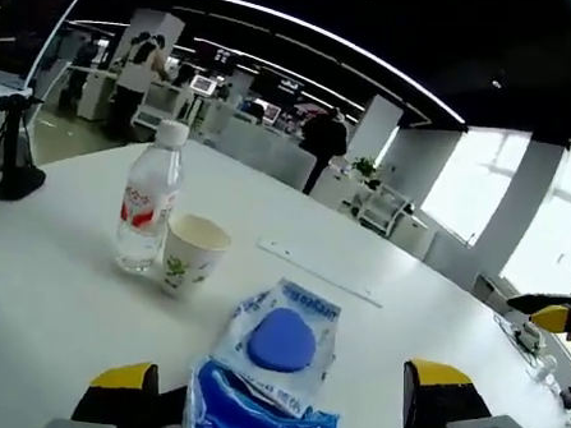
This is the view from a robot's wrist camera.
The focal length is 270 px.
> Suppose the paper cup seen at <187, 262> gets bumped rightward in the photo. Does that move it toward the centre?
Yes.
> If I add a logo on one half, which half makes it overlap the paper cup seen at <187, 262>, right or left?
Left.
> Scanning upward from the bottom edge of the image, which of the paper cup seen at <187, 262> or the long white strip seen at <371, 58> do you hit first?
The paper cup.
